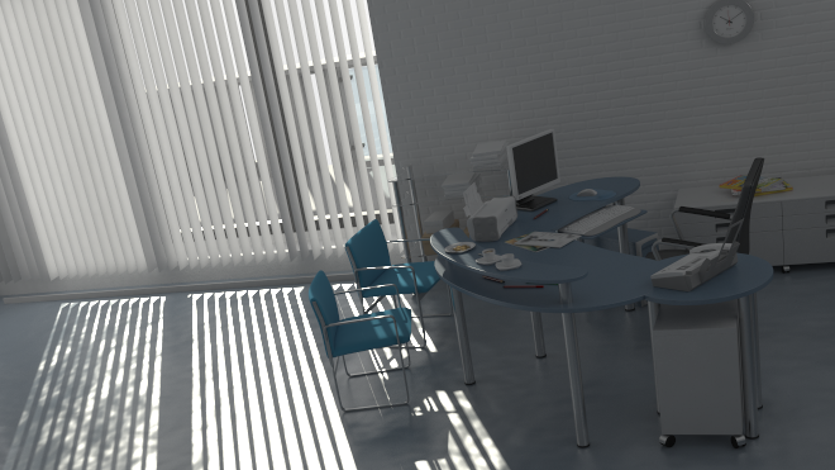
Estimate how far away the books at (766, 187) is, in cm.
698.8
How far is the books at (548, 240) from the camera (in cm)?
610.1
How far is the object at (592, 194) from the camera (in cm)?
669.4
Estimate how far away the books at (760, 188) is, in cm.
698.6
